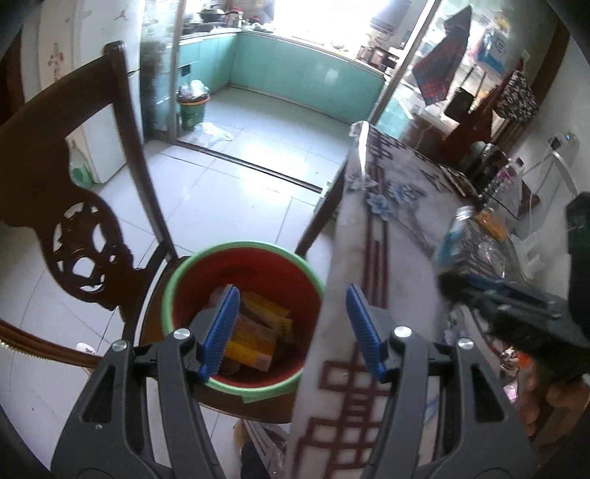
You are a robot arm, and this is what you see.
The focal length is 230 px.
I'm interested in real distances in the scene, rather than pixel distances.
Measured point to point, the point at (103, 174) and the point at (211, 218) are 32.3 inches apart.
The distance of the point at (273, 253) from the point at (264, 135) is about 63.9 inches.
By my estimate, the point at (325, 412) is 7.2 inches from the camera.
